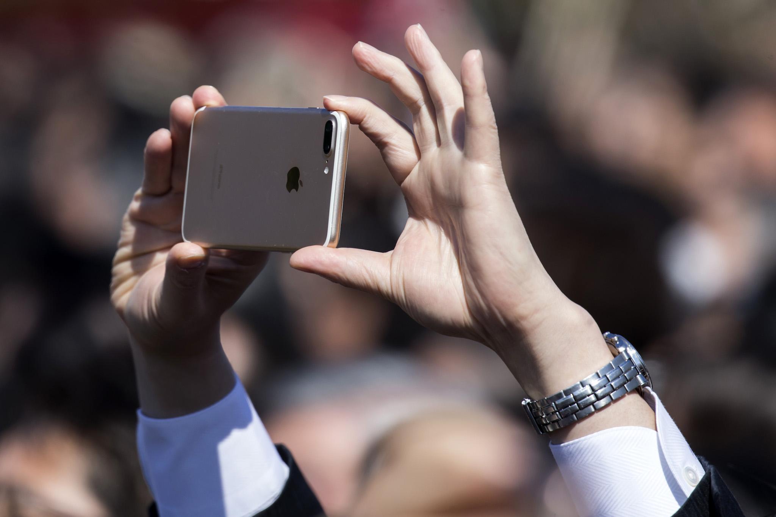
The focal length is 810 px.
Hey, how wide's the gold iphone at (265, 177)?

0.087 metres

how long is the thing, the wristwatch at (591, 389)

0.061 metres

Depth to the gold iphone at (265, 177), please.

0.473 metres

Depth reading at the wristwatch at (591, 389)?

0.388 metres

